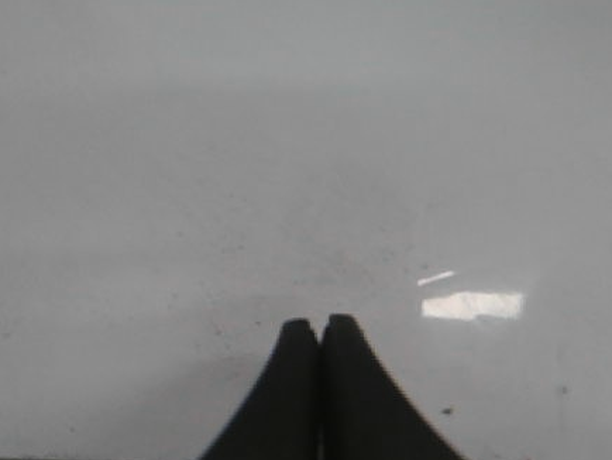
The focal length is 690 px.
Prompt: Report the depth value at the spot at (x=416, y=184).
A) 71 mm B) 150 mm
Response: B) 150 mm

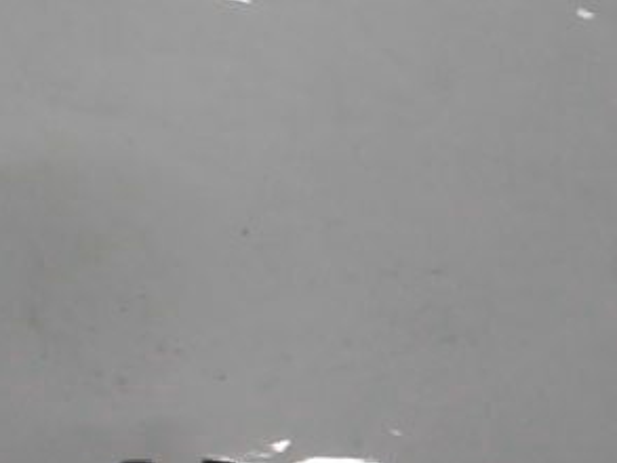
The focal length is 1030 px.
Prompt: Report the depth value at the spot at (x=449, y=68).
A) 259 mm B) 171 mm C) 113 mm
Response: B) 171 mm

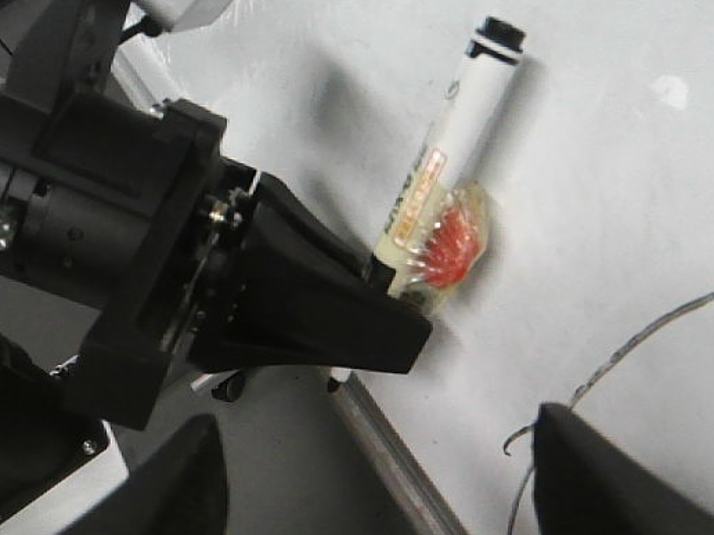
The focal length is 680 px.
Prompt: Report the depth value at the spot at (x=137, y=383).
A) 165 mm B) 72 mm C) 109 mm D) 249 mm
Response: A) 165 mm

